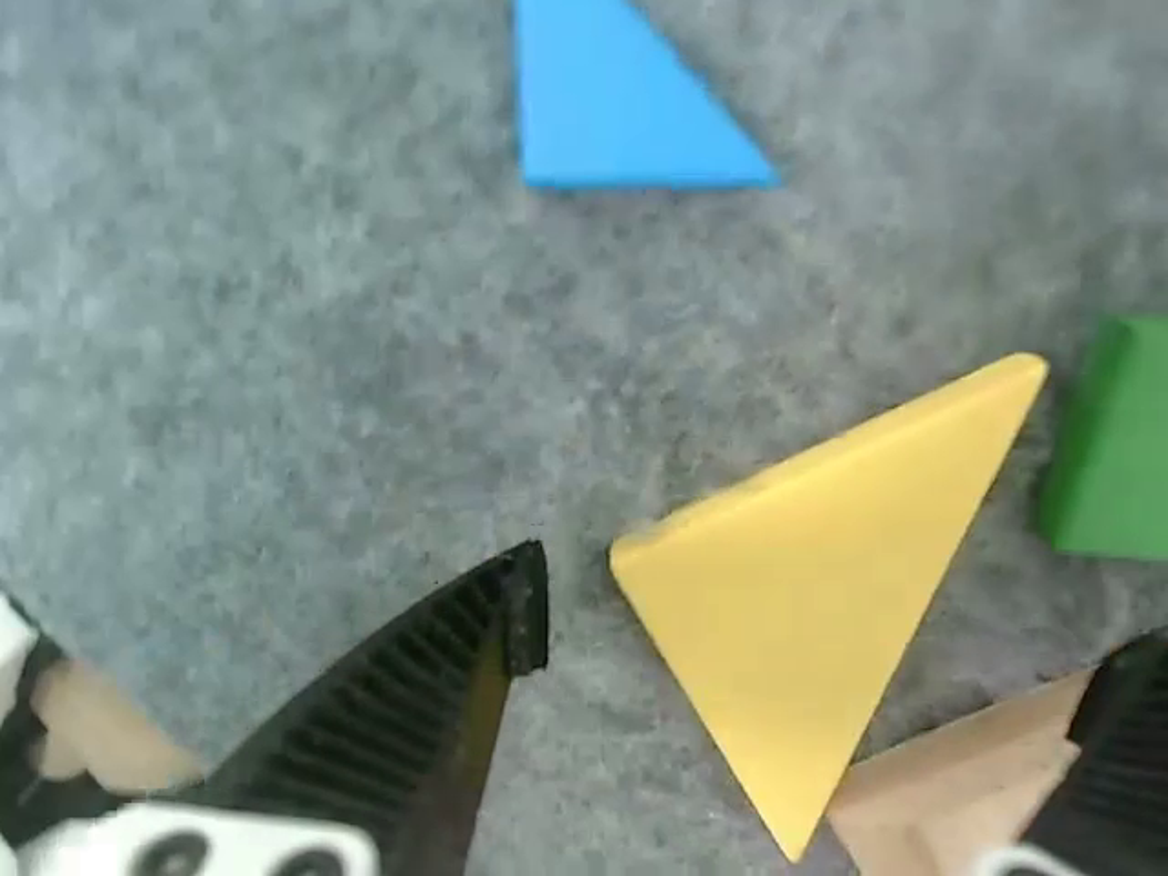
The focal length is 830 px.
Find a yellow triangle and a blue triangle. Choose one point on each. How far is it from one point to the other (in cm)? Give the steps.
Yellow triangle: pixel (831, 610), depth: about 14.1 cm
Blue triangle: pixel (610, 103), depth: about 11.3 cm
Gap across the image: about 8.4 cm
Depth gap = 14.1 - 11.3 = 2.8 cm
Straight-line distance = sqrt(gap across the image^2 + depth gap^2) = sqrt(8.4^2 + 2.8^2) = 8.9 cm
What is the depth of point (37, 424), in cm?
13.6
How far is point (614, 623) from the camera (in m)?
0.151
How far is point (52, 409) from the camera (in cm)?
13.5
